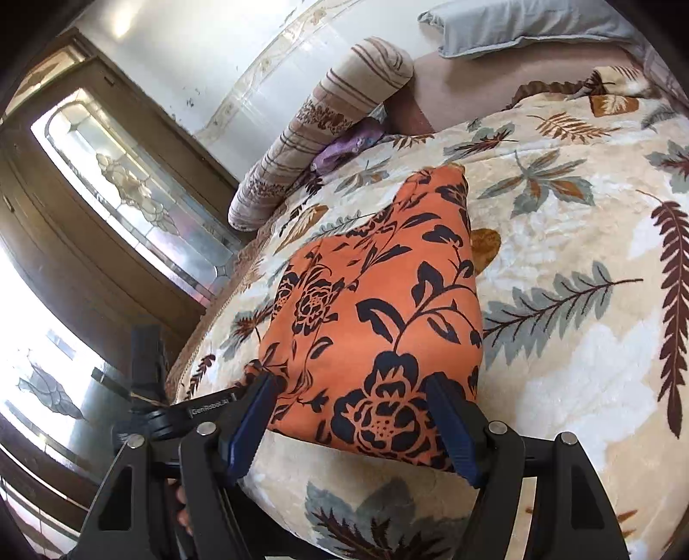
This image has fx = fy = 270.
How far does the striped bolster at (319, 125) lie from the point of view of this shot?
approximately 50.6 cm

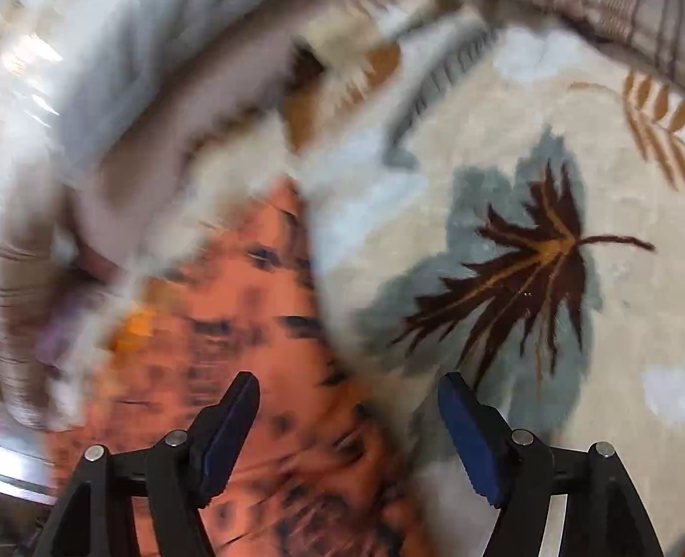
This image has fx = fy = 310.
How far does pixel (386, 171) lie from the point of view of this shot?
approximately 18.6 cm

